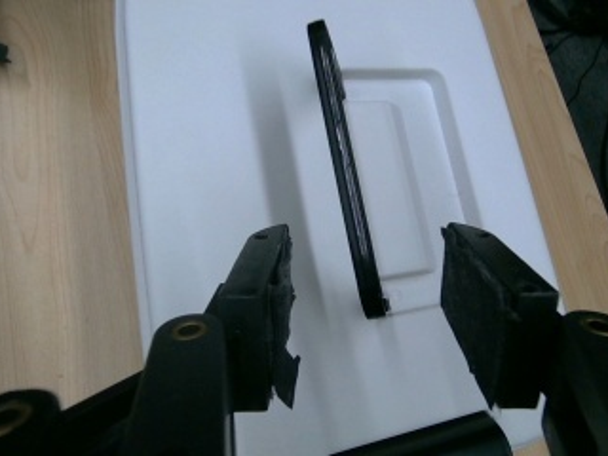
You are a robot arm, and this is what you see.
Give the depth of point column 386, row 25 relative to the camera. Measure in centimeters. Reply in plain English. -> From the viewpoint of this photo, point column 386, row 25 is 20 cm away.
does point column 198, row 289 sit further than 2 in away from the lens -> Yes
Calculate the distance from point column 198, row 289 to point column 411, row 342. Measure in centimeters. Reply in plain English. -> The estimated distance from point column 411, row 342 to point column 198, row 289 is 8 cm.
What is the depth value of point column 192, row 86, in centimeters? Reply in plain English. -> The camera is separated from point column 192, row 86 by 17 cm.
